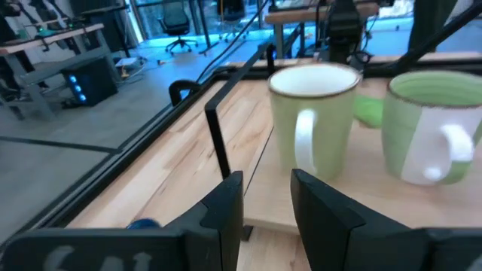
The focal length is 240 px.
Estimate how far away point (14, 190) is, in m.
1.88
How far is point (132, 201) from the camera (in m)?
0.38
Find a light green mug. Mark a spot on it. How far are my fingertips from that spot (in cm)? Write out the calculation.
Where the fingertips would meet: at (266, 180), depth ≈ 11.0 cm
Light green mug: at (327, 83), depth ≈ 27.5 cm
Ahead = object depth − fingertip depth = 27.5 − 11.0 = 16.5 cm
Right of the fingertips ≈ 8.5 cm
Down from the fingertips ≈ -8.0 cm
Straight-line distance = √(ahead² + right² + down²) = √(16.5² + 8.5² + (-8.0)²) = 20.2 cm
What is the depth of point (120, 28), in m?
4.34
